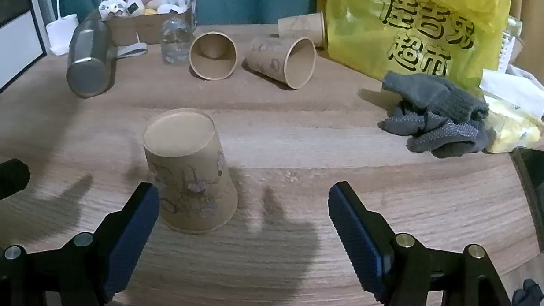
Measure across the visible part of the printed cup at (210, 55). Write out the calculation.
Real size ≈ 7.3 cm
Edges: (189, 55), (237, 55)
Size in the image = 237 - 189 = 48 px
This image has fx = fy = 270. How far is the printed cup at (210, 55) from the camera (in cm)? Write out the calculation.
Depth = focal length · real size / size in the image = 270 · 7.3 / 48 = 41.1 cm
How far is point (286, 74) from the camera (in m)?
0.364
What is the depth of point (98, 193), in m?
0.235
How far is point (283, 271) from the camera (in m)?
0.175
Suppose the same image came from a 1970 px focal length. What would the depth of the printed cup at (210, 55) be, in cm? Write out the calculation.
Depth = focal length · real size / size in the image = 1970 · 7.3 / 48 = 299.6 cm
